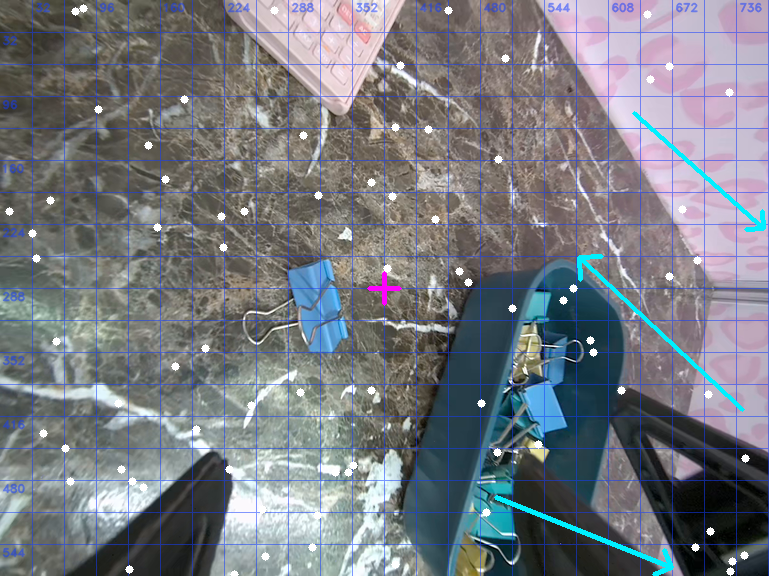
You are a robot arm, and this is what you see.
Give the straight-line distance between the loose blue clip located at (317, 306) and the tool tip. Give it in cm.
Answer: 10.7 centimeters
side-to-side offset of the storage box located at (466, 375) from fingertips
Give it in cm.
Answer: Right 7.1 centimeters
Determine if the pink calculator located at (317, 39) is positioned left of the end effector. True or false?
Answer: True
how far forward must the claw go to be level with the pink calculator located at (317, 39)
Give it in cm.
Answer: 16.6 centimeters
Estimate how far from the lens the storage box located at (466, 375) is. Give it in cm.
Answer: 23.3 centimeters
